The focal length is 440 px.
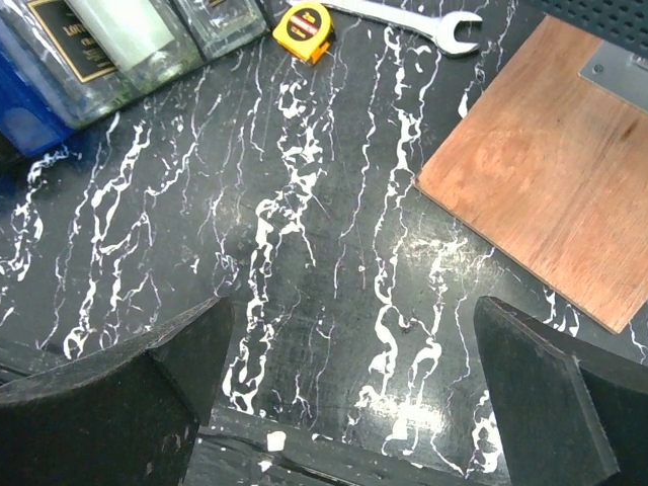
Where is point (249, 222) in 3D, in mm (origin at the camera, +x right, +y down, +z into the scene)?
(-78, -22, 473)

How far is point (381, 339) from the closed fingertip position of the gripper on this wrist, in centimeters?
27.5

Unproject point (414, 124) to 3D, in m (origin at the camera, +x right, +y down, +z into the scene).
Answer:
(0.091, -0.119, 0.435)

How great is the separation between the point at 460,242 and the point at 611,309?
0.448ft

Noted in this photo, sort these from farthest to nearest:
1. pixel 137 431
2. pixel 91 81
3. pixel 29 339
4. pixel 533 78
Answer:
pixel 29 339 > pixel 91 81 > pixel 533 78 > pixel 137 431

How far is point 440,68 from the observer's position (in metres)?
0.437

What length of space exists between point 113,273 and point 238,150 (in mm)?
199

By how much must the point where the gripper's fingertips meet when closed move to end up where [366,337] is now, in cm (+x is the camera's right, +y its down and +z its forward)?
(3.0, 6.9, 26.6)

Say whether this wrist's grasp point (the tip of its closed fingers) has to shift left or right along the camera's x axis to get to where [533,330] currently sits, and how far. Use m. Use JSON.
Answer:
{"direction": "right", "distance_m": 0.041}

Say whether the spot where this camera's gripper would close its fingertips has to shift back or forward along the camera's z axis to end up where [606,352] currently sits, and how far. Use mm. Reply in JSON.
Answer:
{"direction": "back", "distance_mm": 61}

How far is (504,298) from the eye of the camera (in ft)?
1.256

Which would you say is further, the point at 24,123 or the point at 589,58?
the point at 24,123

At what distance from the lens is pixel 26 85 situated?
48.7 cm

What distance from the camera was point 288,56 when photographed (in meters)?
0.492

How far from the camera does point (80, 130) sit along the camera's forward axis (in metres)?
0.563

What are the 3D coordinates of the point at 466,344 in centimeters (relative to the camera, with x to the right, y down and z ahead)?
(12.9, 9.2, 38.6)

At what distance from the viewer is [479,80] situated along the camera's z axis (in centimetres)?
42.3

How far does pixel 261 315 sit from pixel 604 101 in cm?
37.9

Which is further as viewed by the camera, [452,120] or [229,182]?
[229,182]

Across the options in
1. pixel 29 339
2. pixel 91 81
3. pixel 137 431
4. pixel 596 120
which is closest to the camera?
pixel 137 431

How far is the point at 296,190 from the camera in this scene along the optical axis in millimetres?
462

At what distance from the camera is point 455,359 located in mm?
387

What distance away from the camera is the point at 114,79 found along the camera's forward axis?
1.608 ft

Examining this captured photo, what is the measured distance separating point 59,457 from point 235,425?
410 mm

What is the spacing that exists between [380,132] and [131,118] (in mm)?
306

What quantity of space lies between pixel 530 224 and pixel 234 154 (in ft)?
1.029

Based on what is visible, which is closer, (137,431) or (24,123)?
(137,431)
